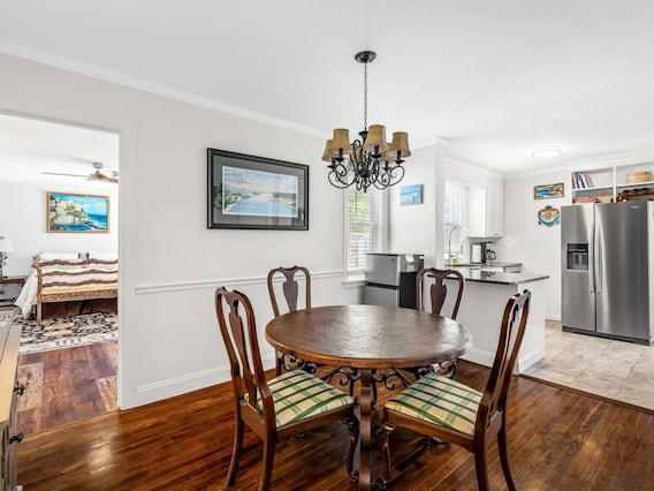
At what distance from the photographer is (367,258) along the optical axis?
4080mm

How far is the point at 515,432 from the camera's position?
223 centimetres

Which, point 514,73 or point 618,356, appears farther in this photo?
point 618,356

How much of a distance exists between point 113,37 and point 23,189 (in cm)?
638

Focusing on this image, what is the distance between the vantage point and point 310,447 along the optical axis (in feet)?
6.76

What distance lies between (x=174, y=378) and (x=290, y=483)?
4.82 ft

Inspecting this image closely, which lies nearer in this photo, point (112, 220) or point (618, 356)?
point (618, 356)

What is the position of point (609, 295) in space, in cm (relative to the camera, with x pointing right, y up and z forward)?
(355, -63, 431)

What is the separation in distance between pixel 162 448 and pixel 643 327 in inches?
202

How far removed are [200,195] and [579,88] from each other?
3.10 meters

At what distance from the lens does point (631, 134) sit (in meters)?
3.76

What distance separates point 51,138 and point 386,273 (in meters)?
4.24

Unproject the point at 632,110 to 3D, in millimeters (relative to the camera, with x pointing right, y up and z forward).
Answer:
(2741, 1213, 3071)

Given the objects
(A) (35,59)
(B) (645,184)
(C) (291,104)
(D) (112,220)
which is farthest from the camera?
(D) (112,220)

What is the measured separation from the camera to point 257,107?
3.07 metres

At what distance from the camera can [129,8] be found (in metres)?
1.80

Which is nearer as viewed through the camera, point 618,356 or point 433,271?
point 433,271

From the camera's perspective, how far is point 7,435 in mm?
1179

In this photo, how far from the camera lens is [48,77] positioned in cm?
227

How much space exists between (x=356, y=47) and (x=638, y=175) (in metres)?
4.62

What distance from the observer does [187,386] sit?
2852 millimetres

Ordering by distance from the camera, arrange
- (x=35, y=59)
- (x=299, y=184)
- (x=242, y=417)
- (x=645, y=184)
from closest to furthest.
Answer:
(x=242, y=417), (x=35, y=59), (x=299, y=184), (x=645, y=184)

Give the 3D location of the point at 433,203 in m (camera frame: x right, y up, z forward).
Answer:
(1.24, 0.49, 4.00)
